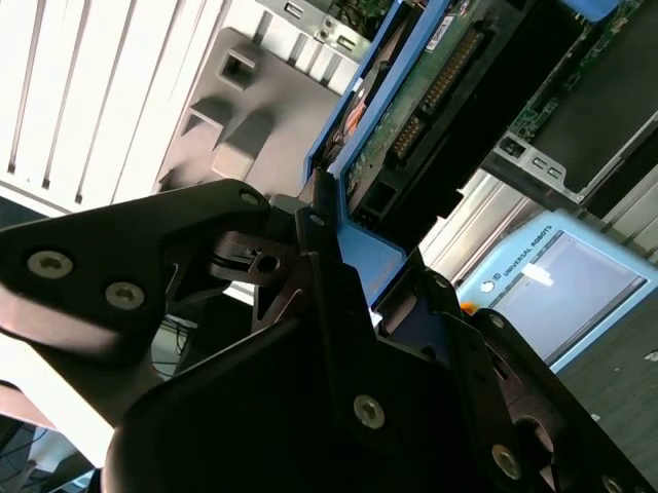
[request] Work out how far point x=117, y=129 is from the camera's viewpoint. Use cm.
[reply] 45.8 centimetres
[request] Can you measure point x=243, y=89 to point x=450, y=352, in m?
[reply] 0.361 metres
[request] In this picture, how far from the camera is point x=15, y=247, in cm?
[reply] 6.9 centimetres
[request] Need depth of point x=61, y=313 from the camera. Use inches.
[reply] 2.5 inches
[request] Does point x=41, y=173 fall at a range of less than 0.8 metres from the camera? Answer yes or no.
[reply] yes
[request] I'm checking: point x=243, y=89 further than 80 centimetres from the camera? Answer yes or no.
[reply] no
